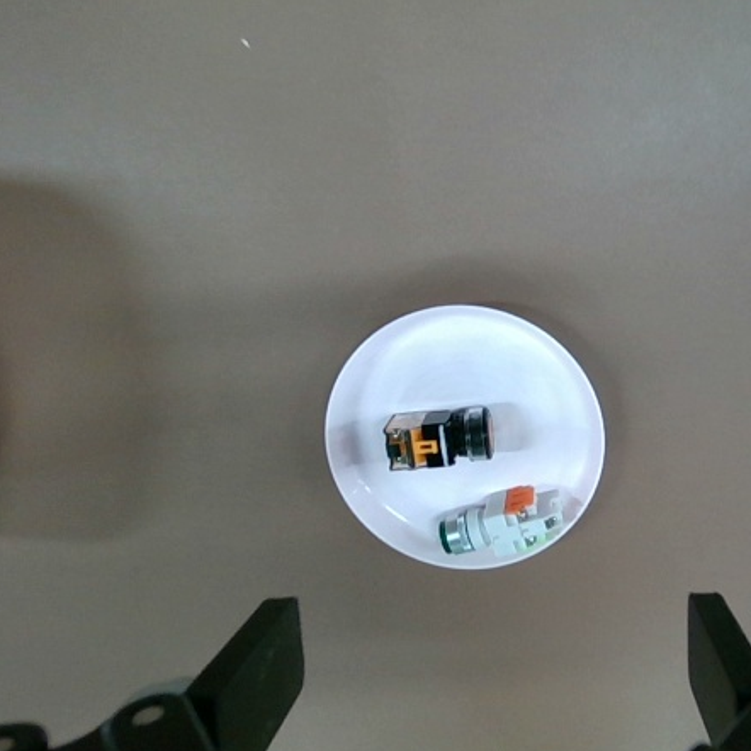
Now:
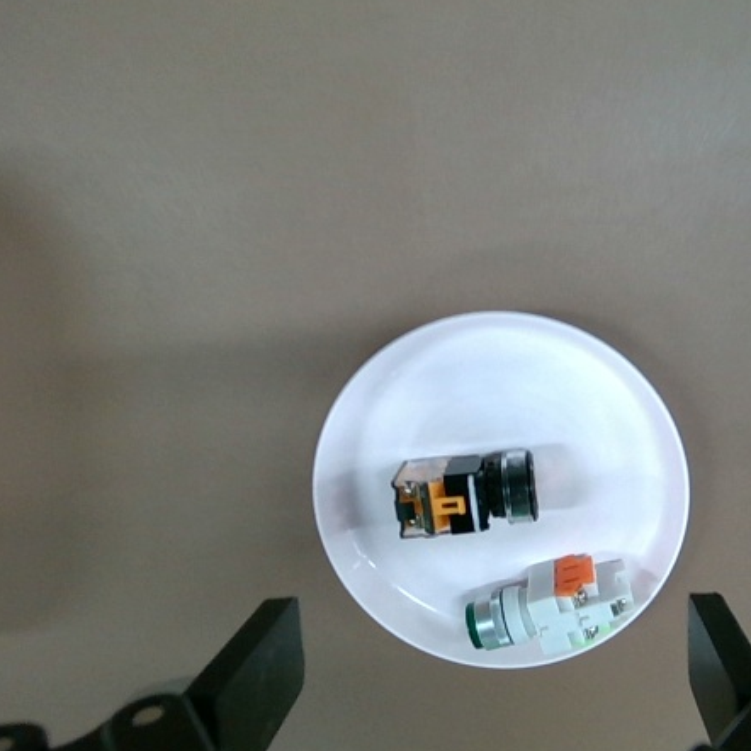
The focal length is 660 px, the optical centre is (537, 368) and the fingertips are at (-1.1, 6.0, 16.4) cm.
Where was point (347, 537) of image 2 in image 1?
[351, 471]
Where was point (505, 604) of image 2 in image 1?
[468, 520]
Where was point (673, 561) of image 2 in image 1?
[593, 491]
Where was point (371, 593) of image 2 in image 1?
[369, 513]
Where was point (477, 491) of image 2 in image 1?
[446, 436]
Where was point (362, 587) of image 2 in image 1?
[362, 508]
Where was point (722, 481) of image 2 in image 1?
[635, 433]
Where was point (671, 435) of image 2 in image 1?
[593, 401]
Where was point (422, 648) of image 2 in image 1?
[407, 553]
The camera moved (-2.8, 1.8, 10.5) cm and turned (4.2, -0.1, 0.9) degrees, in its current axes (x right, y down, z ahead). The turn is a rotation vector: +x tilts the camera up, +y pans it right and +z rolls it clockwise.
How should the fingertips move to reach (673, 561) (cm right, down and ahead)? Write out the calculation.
In image 1: (593, 491)
Lens distortion: small
Without the rotation = (593, 491) rotated by (-4.2, 0.1, -0.9) degrees = (597, 541)
Parallax in x = 597 - 673 = -76 px
Pixels from centre = 597 - 537 = 60 px
Depth = (focal length * move right - pixels from centre * move ahead) / parallax = (660 * (-2.8) - 60 * 10.5) / (-76) = (-1848 - 630) / (-76) = -2478 / (-76) = 32.6 cm
Right of the camera = (x - centre x) * depth / focal length = (673 - 537) * 32.6 / 660 = 6.7 cm
Down from the camera = (y - centre y) * depth / focal length = (561 - 368) * 32.6 / 660 = 9.5 cm
From the fingertips = (right, down, depth) - fingertips = (6.7, 9.5, 32.6) - (-1.1, 6.0, 16.4) = (7.8, 3.5, 16.2) cm
Between the fingers? no
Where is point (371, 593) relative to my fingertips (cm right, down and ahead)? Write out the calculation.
In image 1: (369, 513)
Lens distortion: small
Without the rotation = (369, 513) rotated by (-4.2, 0.1, -0.9) degrees = (370, 567)
Parallax in y = 567 - 593 = -26 px
Pixels from centre = 567 - 368 = 199 px
Depth = (focal length * move down - pixels from centre * move ahead) / parallax = (660 * 1.8 - 199 * 10.5) / (-26) = (1188 - 2089.5) / (-26) = -901.5 / (-26) = 34.7 cm
Right of the camera = (x - centre x) * depth / focal length = (371 - 537) * 34.7 / 660 = -8.7 cm
Down from the camera = (y - centre y) * depth / focal length = (593 - 368) * 34.7 / 660 = 11.8 cm
From the fingertips = (right, down, depth) - fingertips = (-8.7, 11.8, 34.7) - (-1.1, 6.0, 16.4) = (-7.6, 5.8, 18.3) cm
Between the fingers? no
